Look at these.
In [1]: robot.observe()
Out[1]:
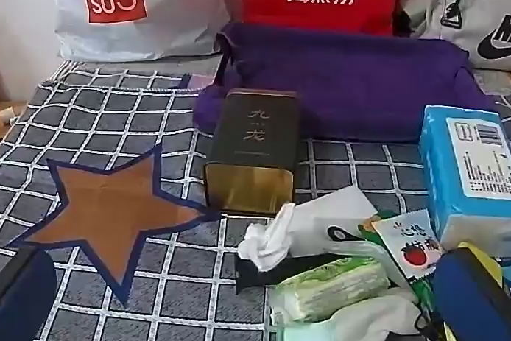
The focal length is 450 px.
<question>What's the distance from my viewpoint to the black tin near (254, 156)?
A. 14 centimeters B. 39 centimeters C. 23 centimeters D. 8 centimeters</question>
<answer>B</answer>
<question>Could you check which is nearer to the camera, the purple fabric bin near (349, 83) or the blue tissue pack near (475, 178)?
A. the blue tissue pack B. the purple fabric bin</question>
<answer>A</answer>
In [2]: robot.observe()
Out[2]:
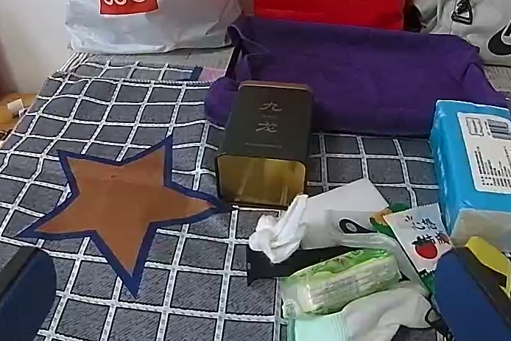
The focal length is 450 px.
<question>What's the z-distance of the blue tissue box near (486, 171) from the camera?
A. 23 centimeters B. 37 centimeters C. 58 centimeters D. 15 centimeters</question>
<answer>B</answer>
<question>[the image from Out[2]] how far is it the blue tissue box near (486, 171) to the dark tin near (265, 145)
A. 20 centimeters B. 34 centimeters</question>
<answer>A</answer>
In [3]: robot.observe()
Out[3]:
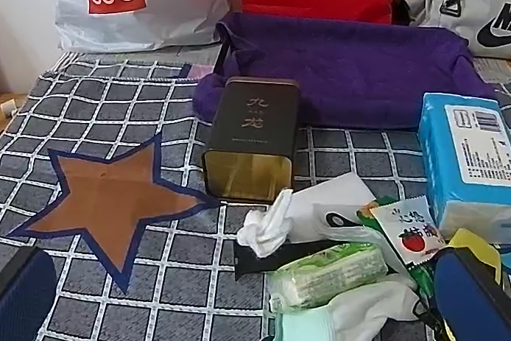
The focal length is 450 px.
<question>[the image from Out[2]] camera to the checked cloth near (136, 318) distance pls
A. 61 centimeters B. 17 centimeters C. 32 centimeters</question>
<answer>C</answer>
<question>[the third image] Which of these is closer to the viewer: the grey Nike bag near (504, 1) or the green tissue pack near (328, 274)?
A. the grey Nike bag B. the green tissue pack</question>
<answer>B</answer>
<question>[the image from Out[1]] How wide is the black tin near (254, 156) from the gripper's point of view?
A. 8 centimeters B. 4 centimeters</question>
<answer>A</answer>
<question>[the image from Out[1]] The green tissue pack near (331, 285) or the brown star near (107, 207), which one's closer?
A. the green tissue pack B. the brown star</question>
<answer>A</answer>
